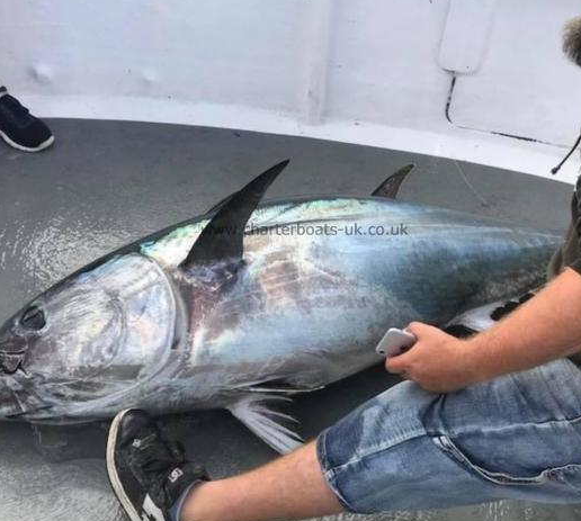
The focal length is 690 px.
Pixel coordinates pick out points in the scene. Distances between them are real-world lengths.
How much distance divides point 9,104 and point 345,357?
6.40 ft

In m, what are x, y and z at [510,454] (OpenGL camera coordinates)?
(0.44, -0.38, -1.39)

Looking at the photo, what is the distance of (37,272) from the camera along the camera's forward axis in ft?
7.77

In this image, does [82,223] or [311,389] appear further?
[82,223]

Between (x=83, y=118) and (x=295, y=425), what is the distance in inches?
78.9

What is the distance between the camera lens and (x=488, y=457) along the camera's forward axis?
55.3 inches

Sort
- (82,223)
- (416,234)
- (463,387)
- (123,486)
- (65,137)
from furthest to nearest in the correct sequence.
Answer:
1. (65,137)
2. (82,223)
3. (416,234)
4. (123,486)
5. (463,387)

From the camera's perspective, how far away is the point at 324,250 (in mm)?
1970

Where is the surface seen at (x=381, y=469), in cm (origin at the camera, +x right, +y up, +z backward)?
(19, -43, -145)

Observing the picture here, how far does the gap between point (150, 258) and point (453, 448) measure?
3.10 feet

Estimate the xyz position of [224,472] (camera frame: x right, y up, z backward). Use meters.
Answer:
(-0.17, -0.55, -1.84)

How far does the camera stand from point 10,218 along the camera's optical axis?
8.53 ft

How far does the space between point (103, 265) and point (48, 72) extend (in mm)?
1756

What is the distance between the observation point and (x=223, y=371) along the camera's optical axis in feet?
5.96

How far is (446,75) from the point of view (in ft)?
10.4

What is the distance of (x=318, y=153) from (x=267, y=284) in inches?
53.6

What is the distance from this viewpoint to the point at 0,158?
293 cm

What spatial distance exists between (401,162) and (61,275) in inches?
61.0

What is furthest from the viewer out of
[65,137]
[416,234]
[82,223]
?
[65,137]

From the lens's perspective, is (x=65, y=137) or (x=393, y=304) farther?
(x=65, y=137)

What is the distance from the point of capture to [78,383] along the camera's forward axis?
1.76m

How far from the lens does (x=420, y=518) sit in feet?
5.71
